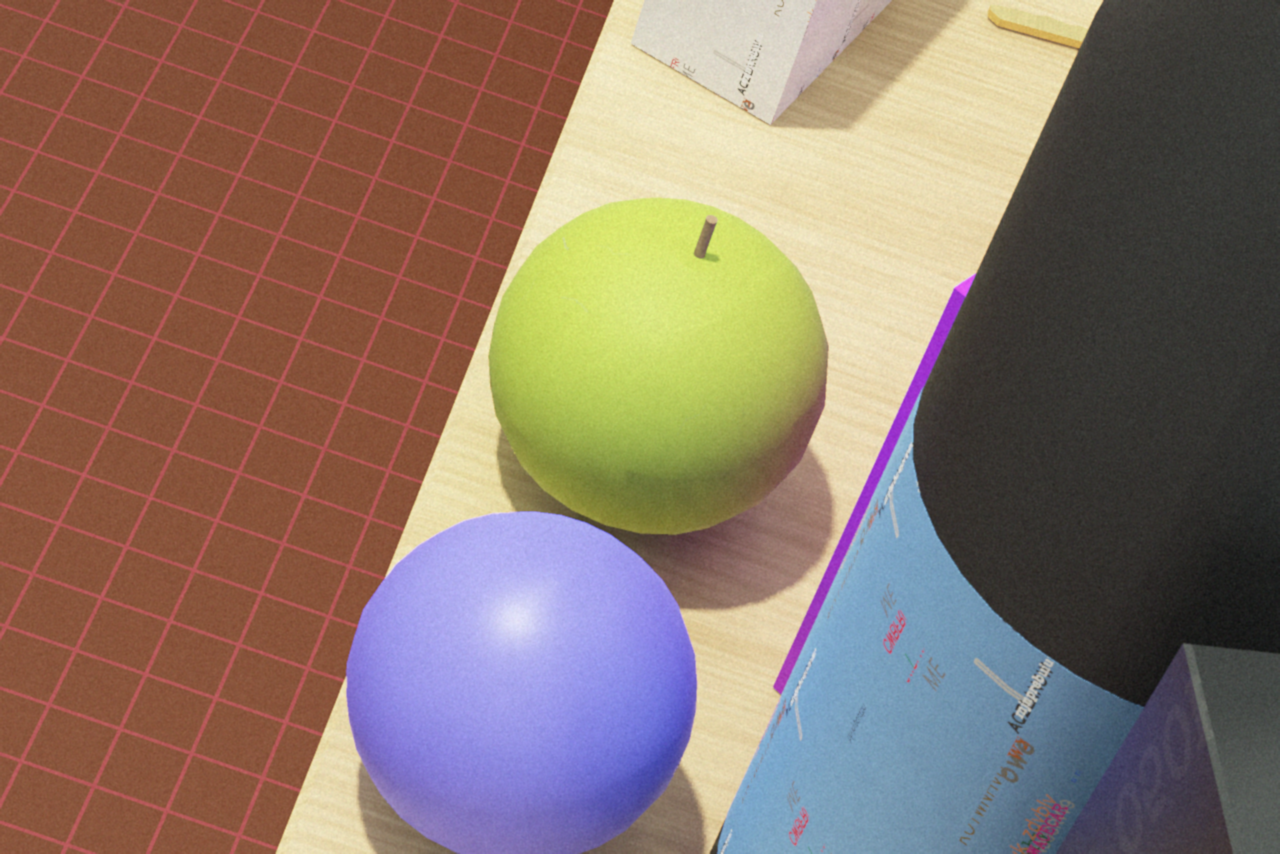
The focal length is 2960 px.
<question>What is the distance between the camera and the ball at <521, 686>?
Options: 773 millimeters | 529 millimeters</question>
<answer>529 millimeters</answer>
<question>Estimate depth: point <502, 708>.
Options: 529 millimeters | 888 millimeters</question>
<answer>529 millimeters</answer>
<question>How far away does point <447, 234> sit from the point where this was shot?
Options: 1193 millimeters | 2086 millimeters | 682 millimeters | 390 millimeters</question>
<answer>2086 millimeters</answer>
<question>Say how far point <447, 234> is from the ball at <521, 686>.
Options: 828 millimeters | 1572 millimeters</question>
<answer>1572 millimeters</answer>
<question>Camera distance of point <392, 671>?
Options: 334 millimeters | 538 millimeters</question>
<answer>538 millimeters</answer>
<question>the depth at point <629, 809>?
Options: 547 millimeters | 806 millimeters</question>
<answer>547 millimeters</answer>
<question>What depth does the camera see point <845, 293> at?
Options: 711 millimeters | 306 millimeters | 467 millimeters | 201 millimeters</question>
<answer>711 millimeters</answer>
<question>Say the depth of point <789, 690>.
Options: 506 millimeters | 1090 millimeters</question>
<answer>506 millimeters</answer>
